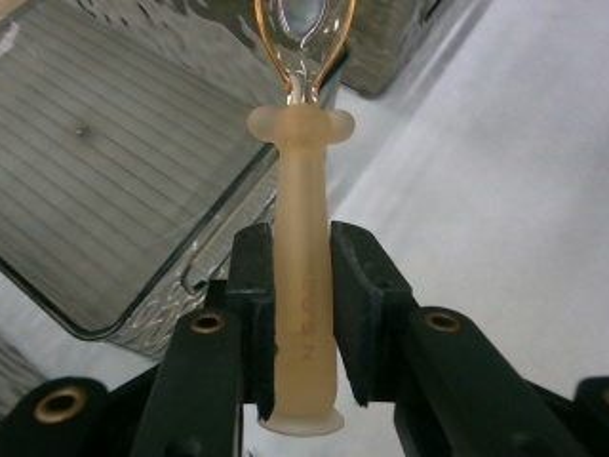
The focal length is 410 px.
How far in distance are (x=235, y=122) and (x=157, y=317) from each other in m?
0.14

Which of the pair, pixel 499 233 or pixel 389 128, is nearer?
pixel 499 233

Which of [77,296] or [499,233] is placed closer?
[77,296]

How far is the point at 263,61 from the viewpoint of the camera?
0.21 meters

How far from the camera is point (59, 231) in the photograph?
213mm

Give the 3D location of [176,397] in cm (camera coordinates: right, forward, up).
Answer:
(-1.7, 5.2, -2.2)

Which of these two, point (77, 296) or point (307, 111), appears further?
point (77, 296)

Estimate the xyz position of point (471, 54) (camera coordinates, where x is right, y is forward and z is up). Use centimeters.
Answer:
(10.8, 28.0, 11.4)

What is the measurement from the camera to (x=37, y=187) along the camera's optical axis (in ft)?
0.73

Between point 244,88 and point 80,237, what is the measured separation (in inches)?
4.96

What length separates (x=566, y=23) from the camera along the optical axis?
29.6 cm

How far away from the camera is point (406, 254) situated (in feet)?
0.72

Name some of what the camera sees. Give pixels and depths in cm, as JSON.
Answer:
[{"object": "spoon", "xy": [301, 286], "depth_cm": 8.8}]

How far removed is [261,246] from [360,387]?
3.4 cm

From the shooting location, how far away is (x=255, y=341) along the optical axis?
73 millimetres

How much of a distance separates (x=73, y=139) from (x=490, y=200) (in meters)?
0.24

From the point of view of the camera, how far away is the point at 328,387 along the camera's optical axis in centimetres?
8.9

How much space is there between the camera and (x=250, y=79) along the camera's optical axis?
0.23 metres
